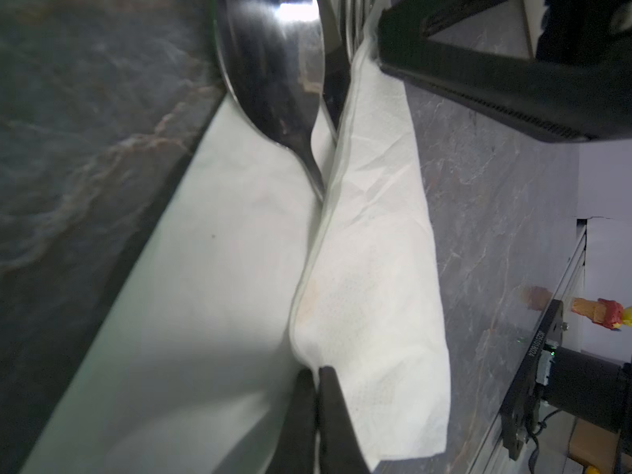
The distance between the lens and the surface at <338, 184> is 3.6 in.
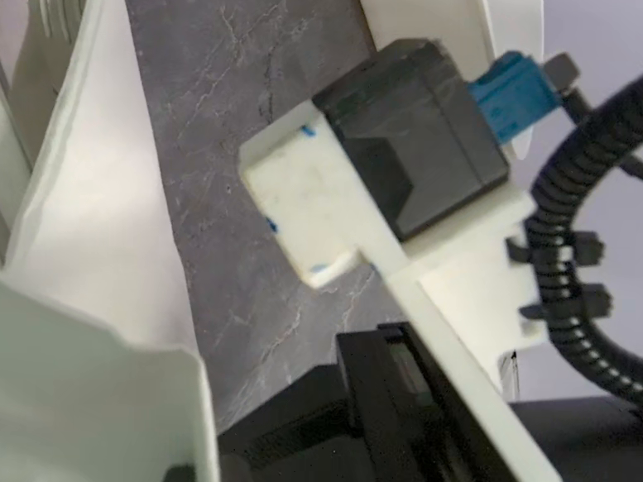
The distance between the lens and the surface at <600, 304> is 5.5 in.
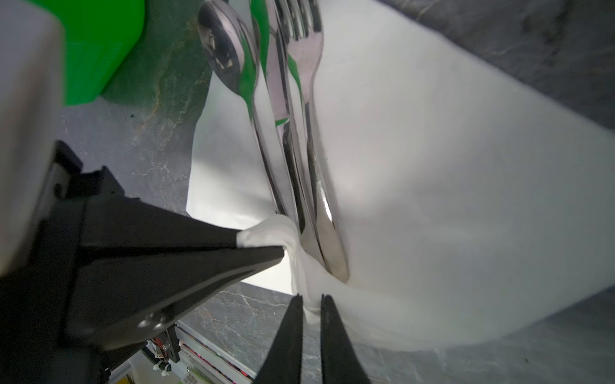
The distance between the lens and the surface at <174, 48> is 6.5 in.
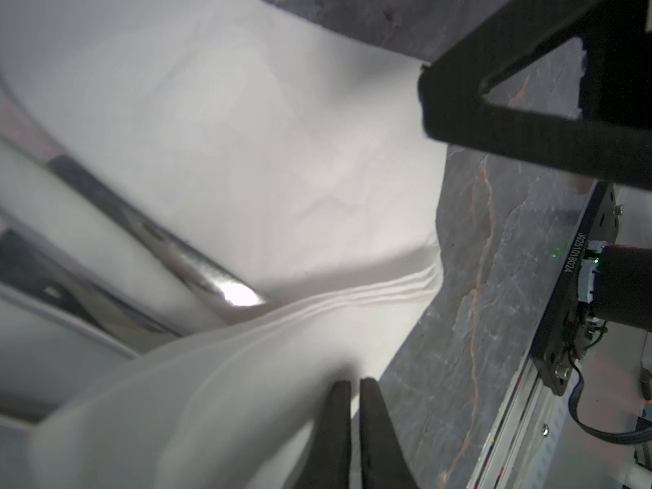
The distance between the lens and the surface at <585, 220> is 9.1 in.
